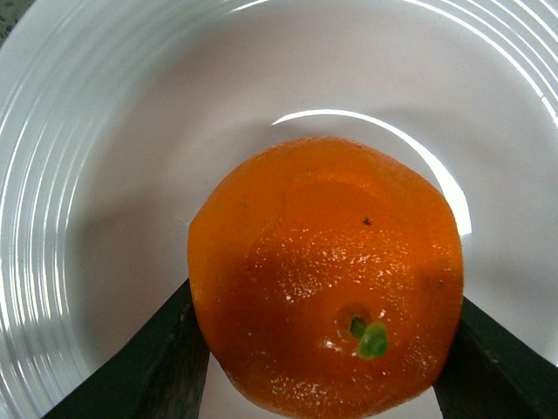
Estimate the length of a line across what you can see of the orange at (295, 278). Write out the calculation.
True size ≈ 5.8 cm
Edges: (189, 278), (463, 278)
Size in the image = 463 − 189 = 274 px
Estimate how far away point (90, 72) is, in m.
0.09
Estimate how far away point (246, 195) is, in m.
0.07
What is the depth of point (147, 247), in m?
0.11
